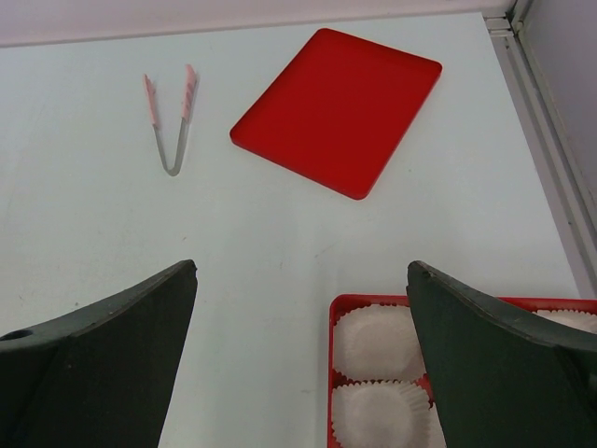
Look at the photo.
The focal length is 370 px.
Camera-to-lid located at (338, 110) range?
47.8 centimetres
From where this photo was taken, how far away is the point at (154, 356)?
10.8 centimetres
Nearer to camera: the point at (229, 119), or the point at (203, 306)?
The point at (203, 306)
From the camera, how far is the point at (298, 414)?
32.6 centimetres
